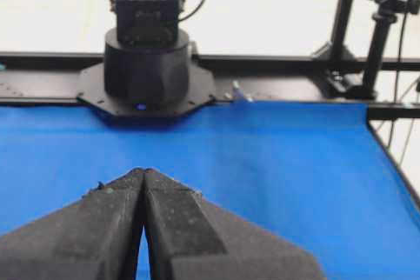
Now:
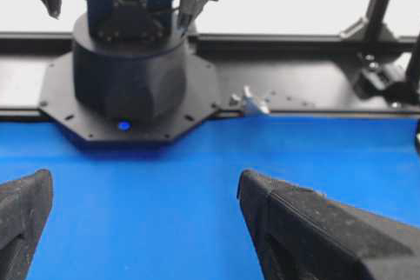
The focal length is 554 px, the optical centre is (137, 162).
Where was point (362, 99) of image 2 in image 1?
[328, 99]
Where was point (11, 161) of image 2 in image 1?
[56, 131]
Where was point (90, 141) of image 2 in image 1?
[117, 116]
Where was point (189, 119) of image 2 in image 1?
[191, 103]
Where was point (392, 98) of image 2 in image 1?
[351, 98]
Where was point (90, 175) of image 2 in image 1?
[116, 140]
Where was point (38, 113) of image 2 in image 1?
[76, 100]
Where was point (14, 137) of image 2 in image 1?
[58, 117]
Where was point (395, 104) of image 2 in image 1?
[353, 101]
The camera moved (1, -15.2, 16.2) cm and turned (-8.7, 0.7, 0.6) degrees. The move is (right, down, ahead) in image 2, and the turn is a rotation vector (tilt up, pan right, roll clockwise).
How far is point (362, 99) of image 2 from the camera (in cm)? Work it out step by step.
Match in image 1: (328, 99)
Lens distortion: small
Corrected for the turn = (328, 99) rotated by (8.7, -0.7, -0.6) degrees = (325, 10)
Shift in y = 10 - 99 = -89 px
Pixels from centre = 10 - 162 = -152 px
Depth = (focal length · move down - pixels from centre · move ahead) / shift = (554 · (-15.2) - (-152) · 16.2) / (-89) = (-8420.8 - (-2462.4)) / (-89) = -5958.4 / (-89) = 66.9 cm
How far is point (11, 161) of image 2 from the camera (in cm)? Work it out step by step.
Match in image 1: (56, 131)
Lens distortion: small
Corrected for the turn = (56, 131) rotated by (8.7, -0.7, -0.6) degrees = (47, 46)
Shift in y = 46 - 161 = -115 px
Pixels from centre = 46 - 162 = -116 px
Depth = (focal length · move down - pixels from centre · move ahead) / shift = (554 · (-15.2) - (-116) · 16.2) / (-115) = (-8420.8 - (-1879.2)) / (-115) = -6541.6 / (-115) = 56.9 cm
